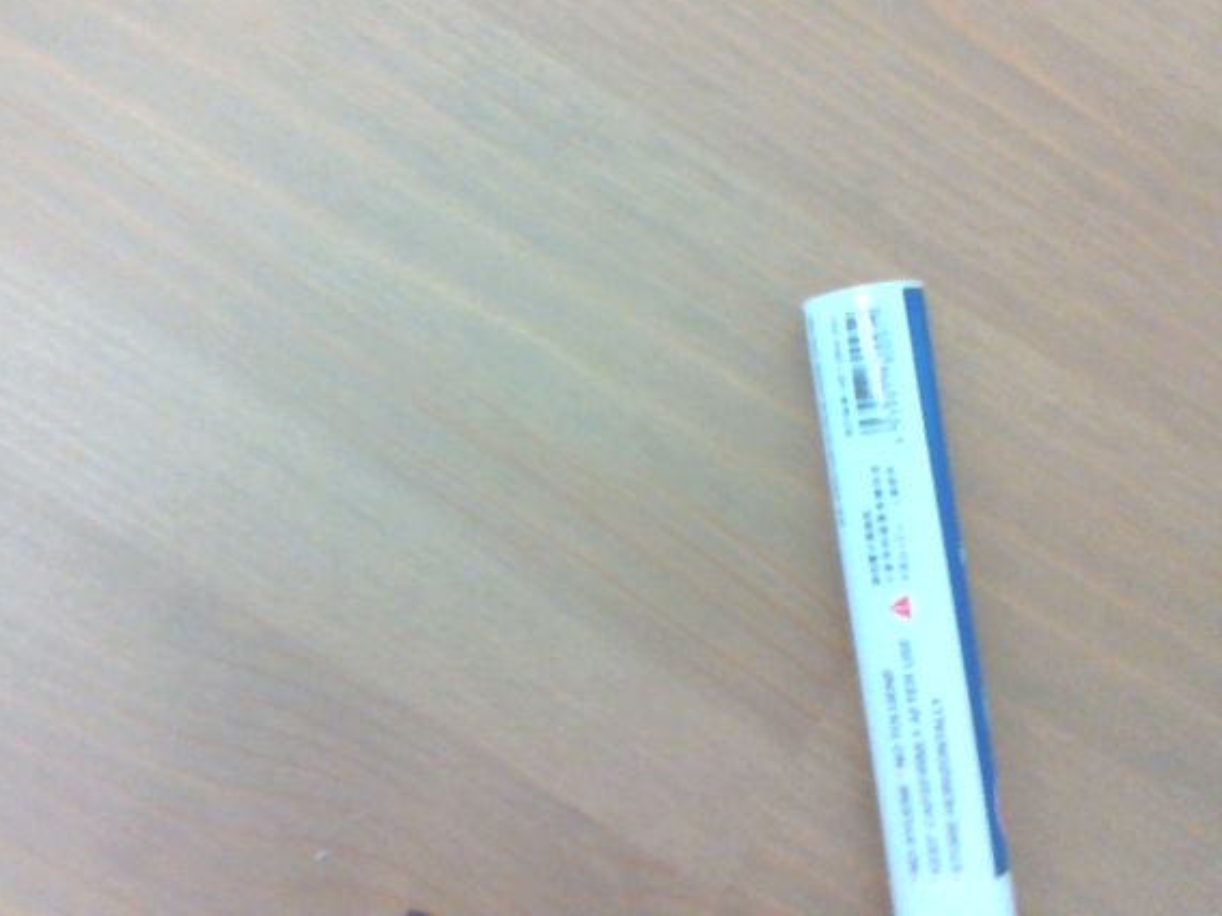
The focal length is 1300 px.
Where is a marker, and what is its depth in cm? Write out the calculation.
Location: (869, 332)
Endpoints: (849, 613), (968, 595)
Span in pixels = sqrt((968 - 849)^2 + (613 - 595)^2) = 120 px
Actual span ≈ 1.6 cm
Depth = focal length * actual span / span in pixels = 1300 * 1.6 / 120 = 17.3 cm
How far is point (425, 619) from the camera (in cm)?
19.1
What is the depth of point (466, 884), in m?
0.19
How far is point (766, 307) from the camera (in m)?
0.20
